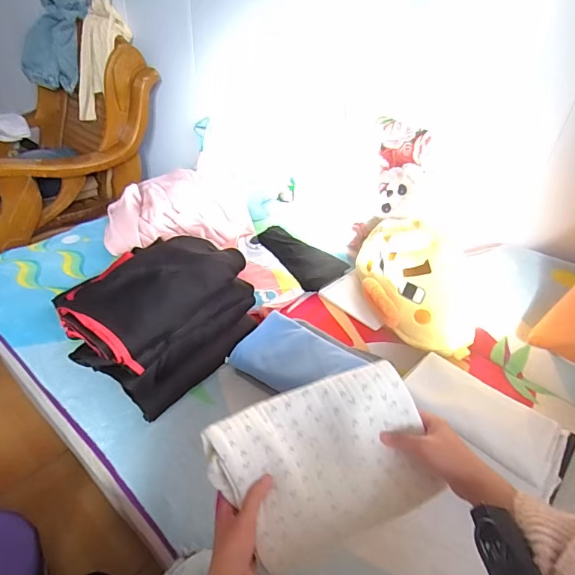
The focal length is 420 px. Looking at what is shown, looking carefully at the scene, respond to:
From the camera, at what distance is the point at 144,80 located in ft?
5.111

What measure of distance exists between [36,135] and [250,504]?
6.873 ft

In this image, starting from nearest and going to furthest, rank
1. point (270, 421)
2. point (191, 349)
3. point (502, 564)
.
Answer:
1. point (502, 564)
2. point (270, 421)
3. point (191, 349)

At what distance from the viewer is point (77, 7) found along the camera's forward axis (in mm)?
1644

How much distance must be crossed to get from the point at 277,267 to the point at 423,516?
0.621 metres

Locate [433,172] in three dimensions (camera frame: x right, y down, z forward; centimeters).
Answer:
(34.0, -26.9, 97.4)

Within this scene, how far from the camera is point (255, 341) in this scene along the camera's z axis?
2.671 ft

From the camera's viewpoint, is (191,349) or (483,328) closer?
(191,349)

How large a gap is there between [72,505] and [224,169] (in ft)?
3.236

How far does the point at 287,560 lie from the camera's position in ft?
1.547

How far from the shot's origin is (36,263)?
3.590ft

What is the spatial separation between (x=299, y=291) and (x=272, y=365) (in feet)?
0.864

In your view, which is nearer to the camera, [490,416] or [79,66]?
[490,416]

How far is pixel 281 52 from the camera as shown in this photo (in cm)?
141.8

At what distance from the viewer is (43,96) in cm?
185.9

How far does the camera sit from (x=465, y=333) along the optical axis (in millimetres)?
878

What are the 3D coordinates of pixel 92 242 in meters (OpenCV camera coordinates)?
(-0.544, -0.124, 1.162)

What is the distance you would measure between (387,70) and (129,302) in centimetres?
107.8

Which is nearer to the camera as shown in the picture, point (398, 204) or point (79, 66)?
point (398, 204)

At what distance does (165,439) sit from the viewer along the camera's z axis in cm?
71.1

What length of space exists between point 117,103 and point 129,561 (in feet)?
4.842

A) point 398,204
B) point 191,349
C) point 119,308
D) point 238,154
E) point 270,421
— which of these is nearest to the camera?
point 270,421

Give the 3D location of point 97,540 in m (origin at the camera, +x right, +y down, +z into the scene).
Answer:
(-0.442, 0.591, 0.972)
